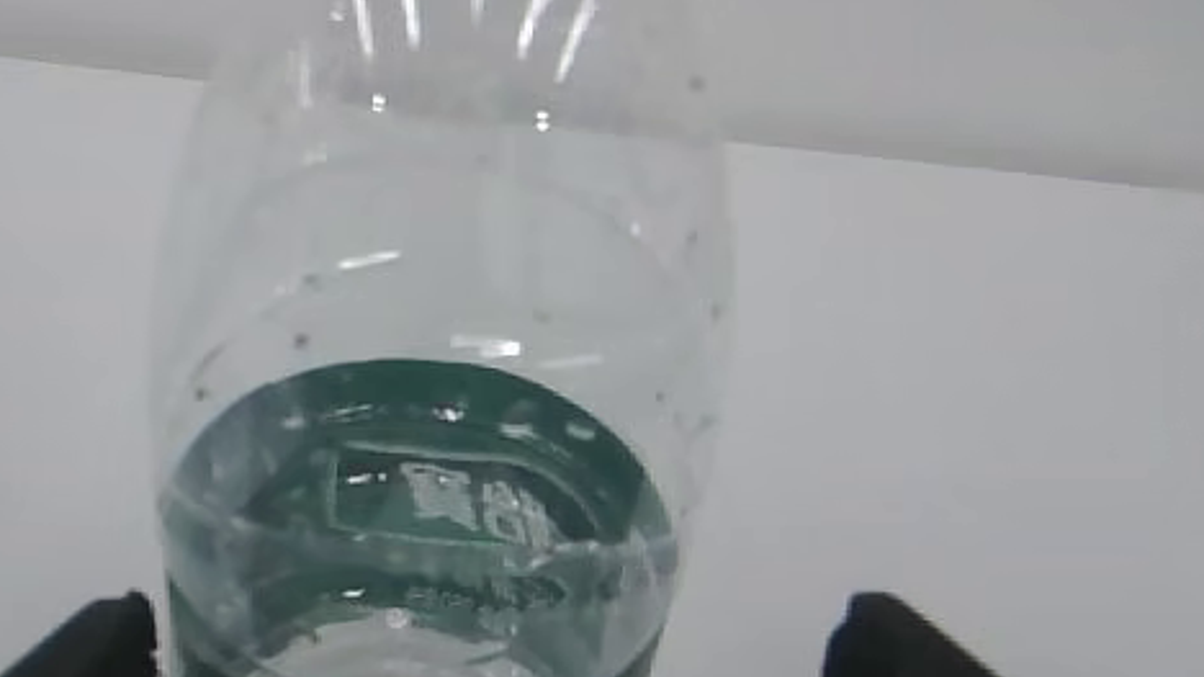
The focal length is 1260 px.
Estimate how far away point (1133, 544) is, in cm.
27.2
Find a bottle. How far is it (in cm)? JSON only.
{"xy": [443, 299], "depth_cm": 32.1}
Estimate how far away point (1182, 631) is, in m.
0.253
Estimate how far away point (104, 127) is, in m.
0.379
